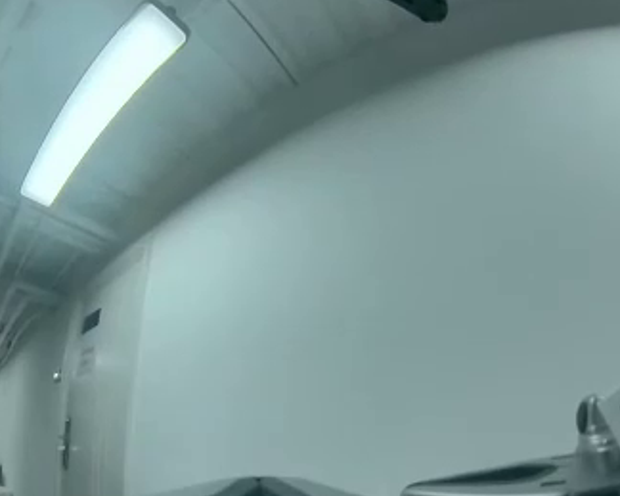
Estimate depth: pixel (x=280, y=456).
51.9 cm
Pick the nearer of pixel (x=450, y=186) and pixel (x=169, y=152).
pixel (x=450, y=186)
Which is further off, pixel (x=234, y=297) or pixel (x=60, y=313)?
pixel (x=60, y=313)
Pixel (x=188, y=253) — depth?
101.3 cm
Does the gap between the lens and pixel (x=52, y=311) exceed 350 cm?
no
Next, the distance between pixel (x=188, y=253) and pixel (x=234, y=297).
33.5 cm
